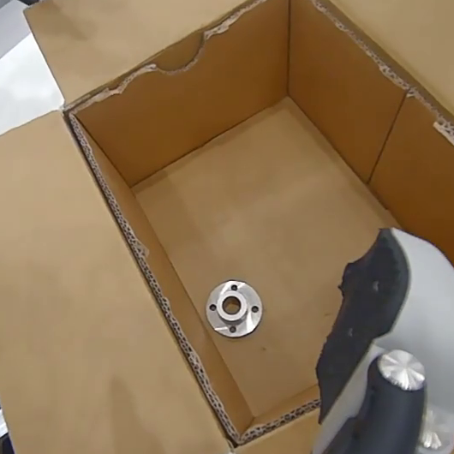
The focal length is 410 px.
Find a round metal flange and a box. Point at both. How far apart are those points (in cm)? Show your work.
Round metal flange: at (235, 311), depth: about 41.1 cm
Box: at (452, 75), depth: about 25.5 cm
Gap in the image plane: about 21.5 cm
Depth gap = 41.1 - 25.5 = 15.6 cm
Distance = sqrt(gap in the image plane^2 + depth gap^2) = sqrt(21.5^2 + 15.6^2) = 26.6 cm
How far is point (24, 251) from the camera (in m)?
0.309
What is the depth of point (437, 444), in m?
0.072
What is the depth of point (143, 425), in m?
0.248
